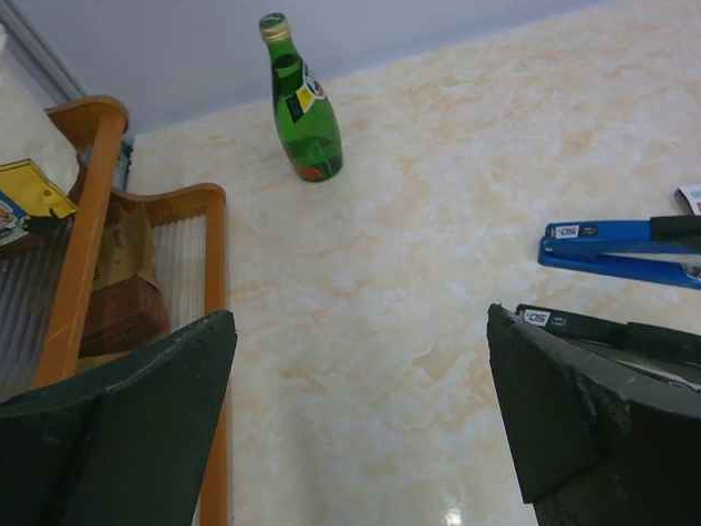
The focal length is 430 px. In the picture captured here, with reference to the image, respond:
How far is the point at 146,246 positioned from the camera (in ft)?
1.393

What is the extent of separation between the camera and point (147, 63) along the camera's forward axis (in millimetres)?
591

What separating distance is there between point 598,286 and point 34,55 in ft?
2.299

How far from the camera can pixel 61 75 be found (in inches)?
22.48

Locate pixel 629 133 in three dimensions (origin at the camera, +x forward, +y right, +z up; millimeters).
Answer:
(485, 319, 148)

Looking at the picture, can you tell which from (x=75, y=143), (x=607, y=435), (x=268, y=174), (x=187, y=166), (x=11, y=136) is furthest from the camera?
(x=187, y=166)

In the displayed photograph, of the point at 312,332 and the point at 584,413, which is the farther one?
the point at 312,332

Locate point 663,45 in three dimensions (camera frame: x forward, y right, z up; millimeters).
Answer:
(552, 408, 283)

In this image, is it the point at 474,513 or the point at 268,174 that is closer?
the point at 474,513

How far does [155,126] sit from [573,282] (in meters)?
0.618

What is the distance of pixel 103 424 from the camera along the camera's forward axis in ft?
0.250

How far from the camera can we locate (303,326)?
1.408ft

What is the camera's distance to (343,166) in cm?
54.0

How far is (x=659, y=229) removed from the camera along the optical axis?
351 millimetres

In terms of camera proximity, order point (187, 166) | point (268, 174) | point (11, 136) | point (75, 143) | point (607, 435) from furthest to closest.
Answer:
point (187, 166) → point (268, 174) → point (75, 143) → point (11, 136) → point (607, 435)

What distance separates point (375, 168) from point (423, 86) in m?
0.162

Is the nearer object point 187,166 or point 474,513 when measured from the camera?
point 474,513

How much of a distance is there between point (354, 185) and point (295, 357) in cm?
21.9

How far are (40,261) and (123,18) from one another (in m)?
0.369

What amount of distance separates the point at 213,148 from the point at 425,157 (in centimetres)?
29.8

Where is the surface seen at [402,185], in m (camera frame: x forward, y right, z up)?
(0.505, 0.061, 0.090)

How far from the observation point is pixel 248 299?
1.503 feet

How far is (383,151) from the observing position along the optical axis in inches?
21.34
